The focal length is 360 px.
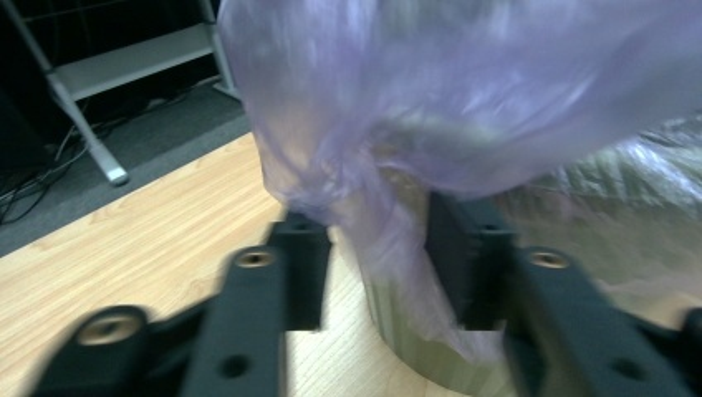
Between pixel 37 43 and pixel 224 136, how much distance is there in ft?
2.516

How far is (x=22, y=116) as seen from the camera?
1.277 meters

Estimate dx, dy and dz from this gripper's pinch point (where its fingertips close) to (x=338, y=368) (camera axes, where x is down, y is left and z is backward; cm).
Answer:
(11.2, 1.8, -13.0)

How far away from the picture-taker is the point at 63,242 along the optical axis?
350 mm

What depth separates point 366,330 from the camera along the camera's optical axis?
10.33 inches

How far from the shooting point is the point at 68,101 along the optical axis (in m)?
1.520

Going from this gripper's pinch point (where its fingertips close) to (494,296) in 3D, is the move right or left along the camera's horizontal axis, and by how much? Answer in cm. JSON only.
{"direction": "right", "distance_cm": 2.2}

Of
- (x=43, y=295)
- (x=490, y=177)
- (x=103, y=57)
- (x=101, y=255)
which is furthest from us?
(x=103, y=57)

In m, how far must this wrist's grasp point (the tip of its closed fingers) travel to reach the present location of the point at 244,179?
0.325

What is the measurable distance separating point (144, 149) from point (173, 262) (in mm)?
1624

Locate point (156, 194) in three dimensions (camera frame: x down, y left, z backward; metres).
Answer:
(-0.005, 0.216, -0.397)

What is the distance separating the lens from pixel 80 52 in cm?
163.2

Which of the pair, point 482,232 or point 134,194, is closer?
point 482,232

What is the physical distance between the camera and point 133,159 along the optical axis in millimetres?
1637

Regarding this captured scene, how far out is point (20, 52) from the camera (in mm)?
1392

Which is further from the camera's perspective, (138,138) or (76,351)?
(138,138)

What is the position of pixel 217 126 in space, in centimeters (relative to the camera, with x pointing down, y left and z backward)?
(-36.7, 67.8, -182.3)

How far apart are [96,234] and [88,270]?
4.8 cm

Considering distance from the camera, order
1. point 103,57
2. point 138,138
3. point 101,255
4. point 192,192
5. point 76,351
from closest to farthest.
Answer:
point 76,351
point 101,255
point 192,192
point 103,57
point 138,138

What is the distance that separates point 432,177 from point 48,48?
2.062 meters

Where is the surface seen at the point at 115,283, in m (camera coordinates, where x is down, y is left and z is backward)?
(0.073, 0.204, -0.308)

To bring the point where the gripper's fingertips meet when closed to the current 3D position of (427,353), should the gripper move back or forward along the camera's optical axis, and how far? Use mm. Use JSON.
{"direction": "forward", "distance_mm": 103}

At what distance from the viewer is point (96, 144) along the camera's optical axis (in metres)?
1.644

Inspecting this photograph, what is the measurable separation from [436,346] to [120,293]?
26.1 cm

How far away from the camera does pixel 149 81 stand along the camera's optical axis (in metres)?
1.970

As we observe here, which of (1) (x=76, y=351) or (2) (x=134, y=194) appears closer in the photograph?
(1) (x=76, y=351)

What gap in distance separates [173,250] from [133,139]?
173.6 cm
